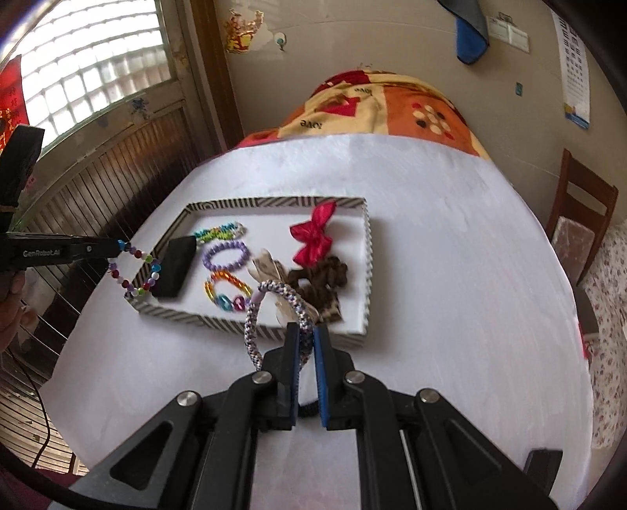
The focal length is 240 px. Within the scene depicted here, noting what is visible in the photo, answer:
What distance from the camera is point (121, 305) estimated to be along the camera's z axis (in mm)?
313

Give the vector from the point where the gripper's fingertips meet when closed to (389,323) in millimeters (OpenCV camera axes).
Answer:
(97, 25, 124)

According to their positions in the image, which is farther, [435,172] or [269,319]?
[435,172]

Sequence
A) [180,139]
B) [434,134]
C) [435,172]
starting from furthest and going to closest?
[180,139] > [434,134] > [435,172]

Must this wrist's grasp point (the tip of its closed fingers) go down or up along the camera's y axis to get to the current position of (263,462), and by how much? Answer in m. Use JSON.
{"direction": "down", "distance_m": 0.146}

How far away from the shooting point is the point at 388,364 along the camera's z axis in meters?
0.222

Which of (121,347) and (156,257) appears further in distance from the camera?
(156,257)

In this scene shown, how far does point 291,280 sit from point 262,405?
21.2 cm

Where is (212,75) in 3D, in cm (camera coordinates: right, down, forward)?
(-31.3, -67.3, 59.5)

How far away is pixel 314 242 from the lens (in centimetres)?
32.4

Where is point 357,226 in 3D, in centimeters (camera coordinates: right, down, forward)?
(8.6, -6.5, 36.4)

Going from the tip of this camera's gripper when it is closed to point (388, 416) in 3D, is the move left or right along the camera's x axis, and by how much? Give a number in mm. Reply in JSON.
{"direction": "right", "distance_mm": 24}

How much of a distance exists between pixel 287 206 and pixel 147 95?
1.796ft

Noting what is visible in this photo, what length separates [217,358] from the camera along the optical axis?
248 mm

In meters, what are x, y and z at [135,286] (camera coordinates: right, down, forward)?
(-0.251, 0.027, 0.298)

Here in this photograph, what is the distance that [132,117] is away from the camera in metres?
0.412

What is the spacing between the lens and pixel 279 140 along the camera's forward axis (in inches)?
19.84

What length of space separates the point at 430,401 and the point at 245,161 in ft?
1.826

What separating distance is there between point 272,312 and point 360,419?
222mm

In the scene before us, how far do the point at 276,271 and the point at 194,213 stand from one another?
260 millimetres

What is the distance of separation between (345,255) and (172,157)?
630mm

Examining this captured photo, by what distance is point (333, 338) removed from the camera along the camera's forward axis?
0.739 ft

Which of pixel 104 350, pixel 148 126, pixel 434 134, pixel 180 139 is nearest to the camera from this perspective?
pixel 104 350

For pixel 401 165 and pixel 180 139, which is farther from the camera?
pixel 180 139

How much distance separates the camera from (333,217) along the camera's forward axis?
0.383 m

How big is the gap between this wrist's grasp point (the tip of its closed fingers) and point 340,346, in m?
0.124

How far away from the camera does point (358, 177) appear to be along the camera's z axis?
0.424 meters
